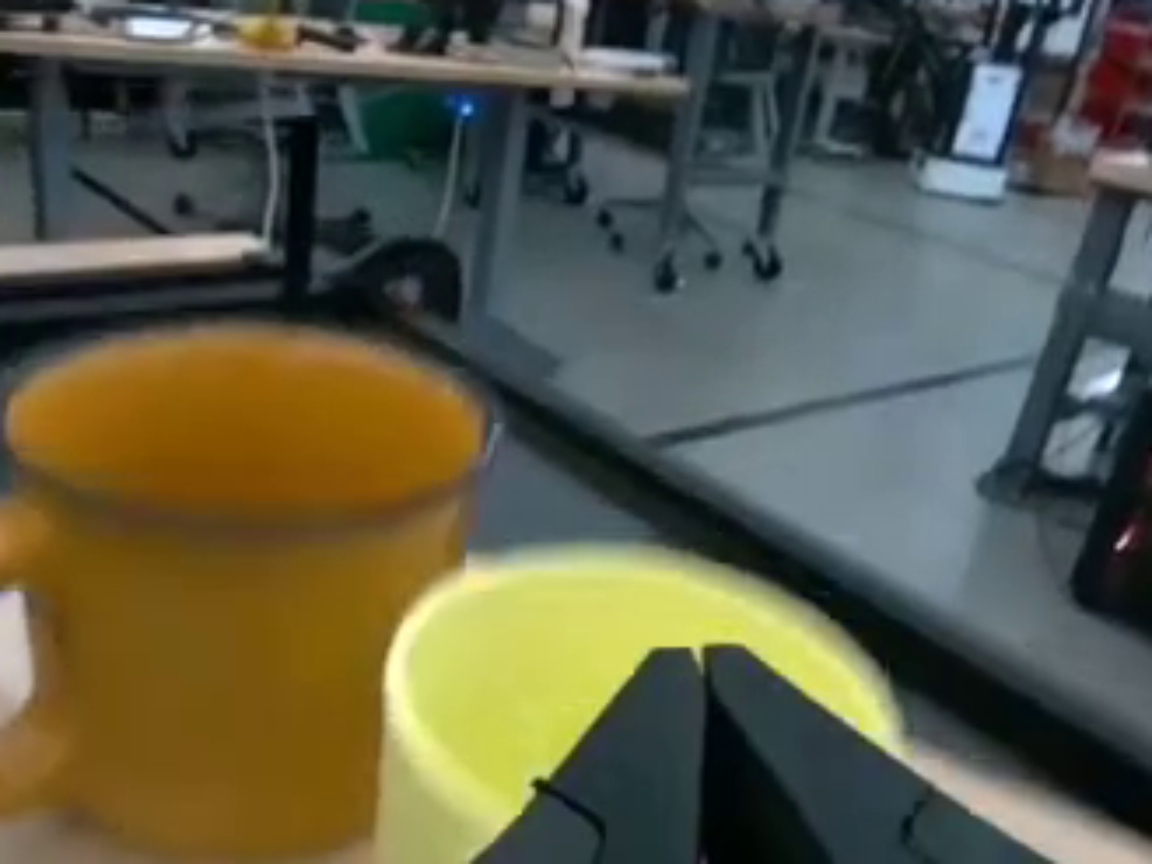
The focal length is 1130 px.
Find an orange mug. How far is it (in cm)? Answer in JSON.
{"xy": [222, 529], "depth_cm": 20.6}
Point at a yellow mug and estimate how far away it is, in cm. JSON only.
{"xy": [526, 634], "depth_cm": 22.1}
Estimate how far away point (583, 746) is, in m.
0.081
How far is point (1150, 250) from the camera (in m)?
2.608
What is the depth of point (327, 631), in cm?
22.5
